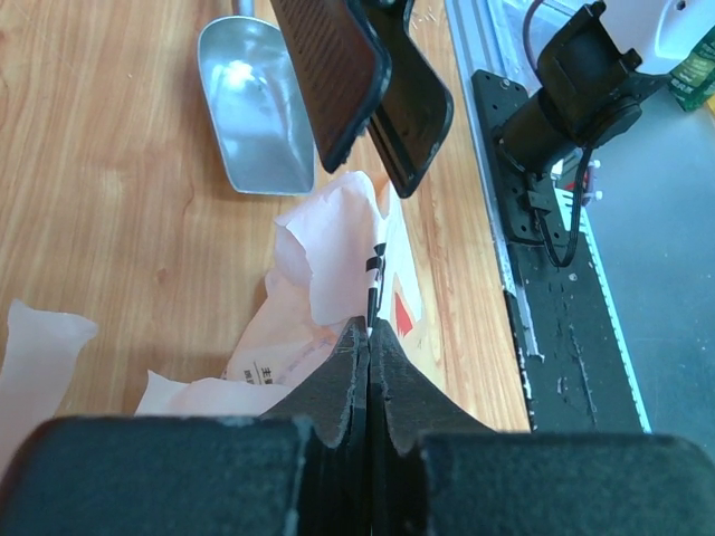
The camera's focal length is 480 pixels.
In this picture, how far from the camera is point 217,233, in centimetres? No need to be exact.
31 centimetres
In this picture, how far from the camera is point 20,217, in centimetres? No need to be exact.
27 centimetres
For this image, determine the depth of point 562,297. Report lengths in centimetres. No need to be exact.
42 centimetres
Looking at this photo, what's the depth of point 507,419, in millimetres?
347 millimetres
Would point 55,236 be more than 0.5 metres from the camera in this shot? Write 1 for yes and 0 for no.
0
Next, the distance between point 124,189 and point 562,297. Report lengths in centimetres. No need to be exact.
35 centimetres
